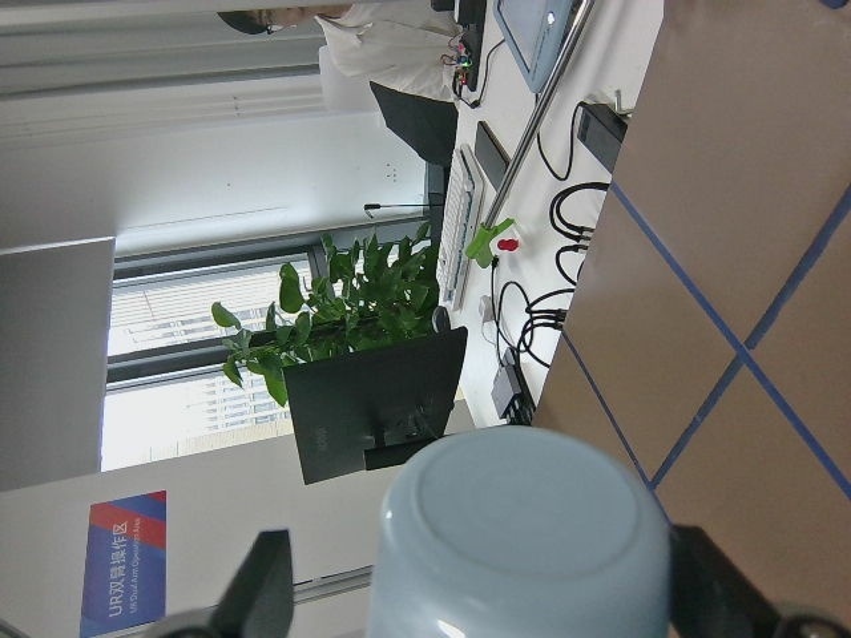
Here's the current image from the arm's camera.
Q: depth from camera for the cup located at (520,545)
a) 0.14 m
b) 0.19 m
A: a
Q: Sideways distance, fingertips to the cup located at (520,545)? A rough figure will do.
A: 0.01 m to the right
